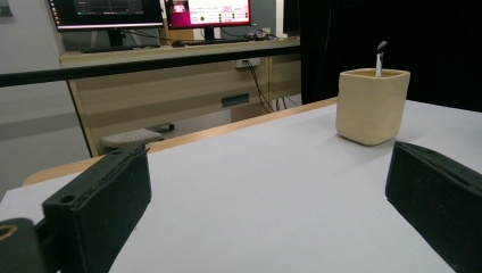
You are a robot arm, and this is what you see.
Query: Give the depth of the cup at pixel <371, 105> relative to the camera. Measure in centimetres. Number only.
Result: 36.2
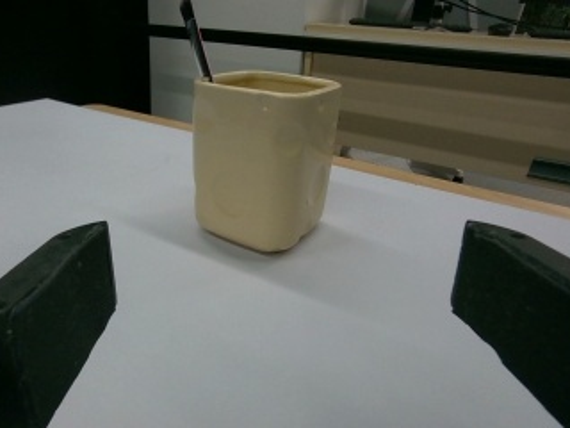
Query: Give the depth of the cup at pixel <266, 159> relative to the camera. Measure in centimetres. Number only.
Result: 23.0
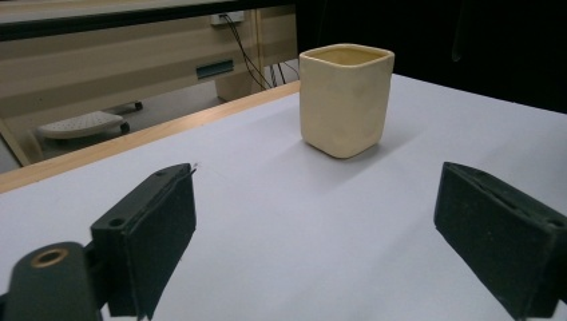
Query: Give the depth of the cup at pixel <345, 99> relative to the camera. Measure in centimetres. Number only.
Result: 28.8
